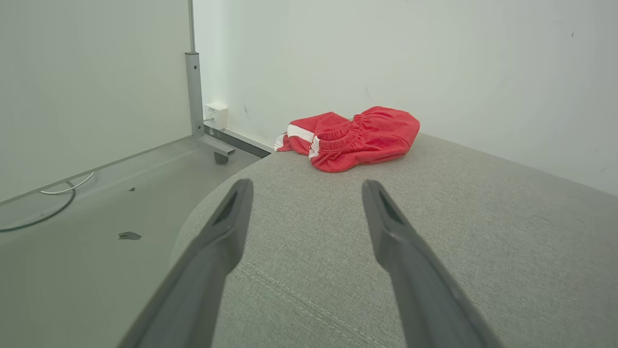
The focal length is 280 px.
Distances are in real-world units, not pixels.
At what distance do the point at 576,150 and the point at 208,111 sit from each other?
1.136 m

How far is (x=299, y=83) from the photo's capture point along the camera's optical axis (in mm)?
888

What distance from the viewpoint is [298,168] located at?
38.9 cm

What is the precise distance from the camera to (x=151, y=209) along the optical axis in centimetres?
75.7

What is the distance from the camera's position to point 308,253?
0.888 feet

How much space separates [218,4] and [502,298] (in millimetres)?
1103

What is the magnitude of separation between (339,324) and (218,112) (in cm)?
99.5

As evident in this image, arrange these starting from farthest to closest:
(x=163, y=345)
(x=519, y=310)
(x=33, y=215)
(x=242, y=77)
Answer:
(x=242, y=77)
(x=33, y=215)
(x=519, y=310)
(x=163, y=345)

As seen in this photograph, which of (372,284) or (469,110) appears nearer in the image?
(372,284)

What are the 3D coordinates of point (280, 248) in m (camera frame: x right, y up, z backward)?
(-0.029, -0.076, -0.273)

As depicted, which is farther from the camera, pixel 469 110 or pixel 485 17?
pixel 469 110

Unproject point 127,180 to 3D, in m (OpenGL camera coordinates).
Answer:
(-0.599, -0.020, -0.863)

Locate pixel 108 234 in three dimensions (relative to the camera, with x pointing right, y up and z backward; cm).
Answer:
(-50.5, -15.3, -64.7)

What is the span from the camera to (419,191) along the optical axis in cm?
35.4

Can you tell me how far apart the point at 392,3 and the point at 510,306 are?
2.325 ft

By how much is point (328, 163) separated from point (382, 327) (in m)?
0.219

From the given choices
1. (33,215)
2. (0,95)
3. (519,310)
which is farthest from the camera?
(33,215)

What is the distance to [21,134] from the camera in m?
0.600

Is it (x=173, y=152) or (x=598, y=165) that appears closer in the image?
(x=598, y=165)

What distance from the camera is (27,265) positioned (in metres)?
0.530

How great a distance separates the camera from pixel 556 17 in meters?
0.551

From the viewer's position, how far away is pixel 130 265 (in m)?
0.578

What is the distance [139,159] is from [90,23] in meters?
0.475
